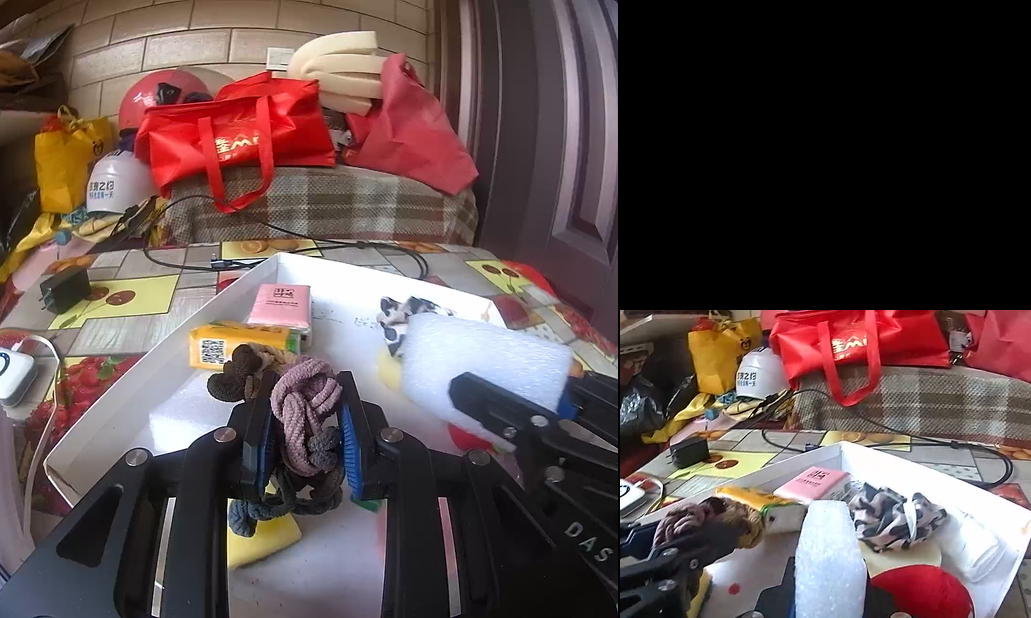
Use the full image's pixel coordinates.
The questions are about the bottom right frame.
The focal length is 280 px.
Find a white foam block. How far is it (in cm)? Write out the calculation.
Position in the image: (827, 572)
Edges: (795, 594), (865, 594)
Size in pixels = 865 - 795 = 70 px
Physical size ≈ 2.2 cm
Depth = focal length × physical size / size in pixels = 280 × 2.2 / 70 = 8.8 cm
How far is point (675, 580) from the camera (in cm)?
9.7
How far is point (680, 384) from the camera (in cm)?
78.0
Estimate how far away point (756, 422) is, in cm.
69.8
